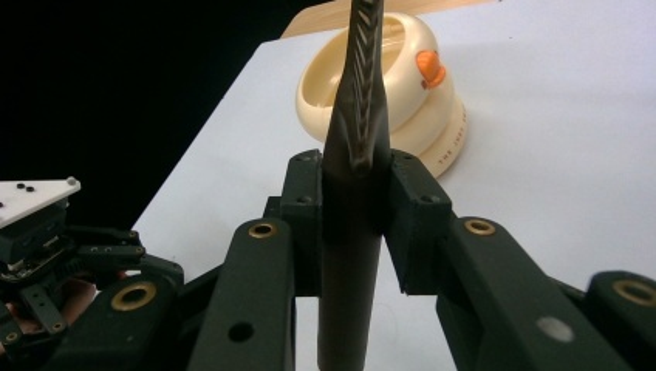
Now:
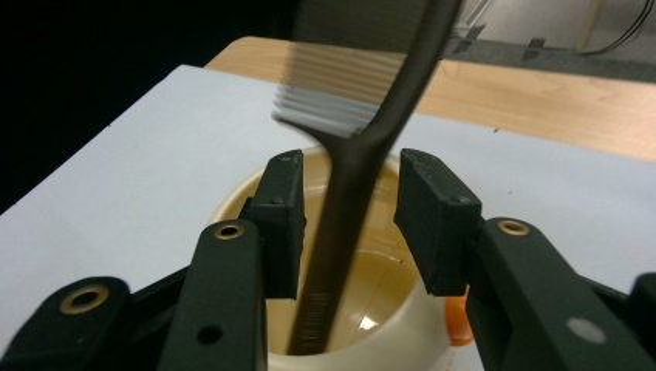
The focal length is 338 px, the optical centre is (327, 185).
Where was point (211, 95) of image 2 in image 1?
[288, 54]
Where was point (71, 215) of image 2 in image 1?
[216, 153]
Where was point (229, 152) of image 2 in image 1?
hidden
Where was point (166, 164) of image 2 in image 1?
[267, 106]
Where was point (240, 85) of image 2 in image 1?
[307, 40]
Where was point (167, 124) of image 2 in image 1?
[262, 82]
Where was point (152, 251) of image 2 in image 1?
[271, 154]
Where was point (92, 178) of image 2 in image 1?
[222, 130]
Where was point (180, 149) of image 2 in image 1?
[274, 94]
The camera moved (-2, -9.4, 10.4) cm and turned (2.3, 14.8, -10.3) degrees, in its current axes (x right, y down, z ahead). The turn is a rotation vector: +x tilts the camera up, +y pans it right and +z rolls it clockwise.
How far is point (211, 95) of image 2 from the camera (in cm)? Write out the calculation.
In image 1: (288, 54)
Lens distortion: small
With the camera's turn undone = (288, 54) rotated by (-2.3, -14.8, 10.3) degrees = (221, 49)
Parallax in y = 49 − 95 = -46 px
Pixels from centre = 49 − 185 = -136 px
Depth = (focal length × move down − pixels from centre × move ahead) ÷ parallax = (338 × (-9.4) − (-136) × 10.4) ÷ (-46) = (-3177.2 − (-1414.4)) ÷ (-46) = -1762.8 ÷ (-46) = 38.3 cm
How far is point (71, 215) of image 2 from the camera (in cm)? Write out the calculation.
In image 1: (216, 153)
Lens distortion: small
With the camera's turn undone = (216, 153) rotated by (-2.3, -14.8, 10.3) degrees = (117, 133)
Parallax in y = 133 − 215 = -82 px
Pixels from centre = 133 − 185 = -52 px
Depth = (focal length × move down − pixels from centre × move ahead) ÷ parallax = (338 × (-9.4) − (-52) × 10.4) ÷ (-82) = (-3177.2 − (-540.8)) ÷ (-82) = -2636.4 ÷ (-82) = 32.2 cm
